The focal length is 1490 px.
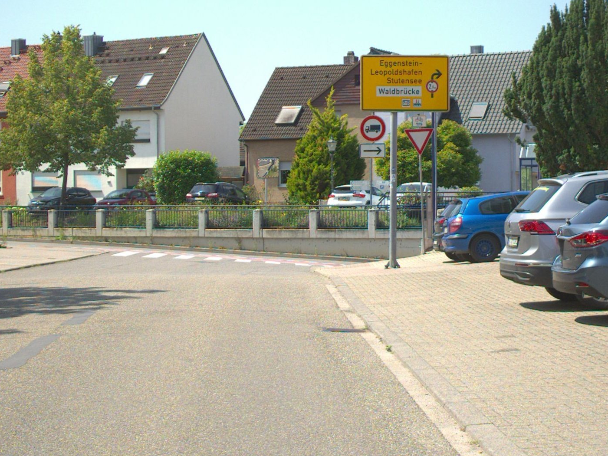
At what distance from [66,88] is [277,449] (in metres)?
61.3

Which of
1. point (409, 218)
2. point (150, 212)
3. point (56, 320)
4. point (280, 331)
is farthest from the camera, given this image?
point (150, 212)

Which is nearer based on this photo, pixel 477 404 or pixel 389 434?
pixel 389 434

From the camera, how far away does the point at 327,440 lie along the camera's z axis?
9.22 meters

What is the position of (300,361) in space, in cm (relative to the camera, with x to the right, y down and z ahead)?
(-3, 121, 1361)

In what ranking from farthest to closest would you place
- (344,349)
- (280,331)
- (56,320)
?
(56,320) → (280,331) → (344,349)

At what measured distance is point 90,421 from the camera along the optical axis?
995 centimetres

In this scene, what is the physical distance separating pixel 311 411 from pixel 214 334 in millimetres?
5716

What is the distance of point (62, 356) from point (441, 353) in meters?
3.54

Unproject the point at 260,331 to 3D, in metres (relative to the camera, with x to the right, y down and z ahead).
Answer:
(-0.49, 1.14, 16.56)

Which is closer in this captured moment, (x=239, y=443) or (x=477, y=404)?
(x=239, y=443)

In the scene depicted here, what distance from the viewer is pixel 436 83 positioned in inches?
1303

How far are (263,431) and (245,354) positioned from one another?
183 inches

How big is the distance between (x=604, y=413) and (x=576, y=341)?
465cm

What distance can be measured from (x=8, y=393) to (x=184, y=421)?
2.02 metres

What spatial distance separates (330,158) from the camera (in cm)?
7785

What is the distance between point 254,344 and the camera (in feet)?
49.7

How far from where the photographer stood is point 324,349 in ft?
48.3

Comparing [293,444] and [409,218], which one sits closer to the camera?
[293,444]

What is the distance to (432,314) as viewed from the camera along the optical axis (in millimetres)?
18467

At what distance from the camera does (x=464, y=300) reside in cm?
2033

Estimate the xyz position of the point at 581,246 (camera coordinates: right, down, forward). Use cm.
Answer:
(303, 20, 1621)

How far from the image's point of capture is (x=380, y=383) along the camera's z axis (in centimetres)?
1205
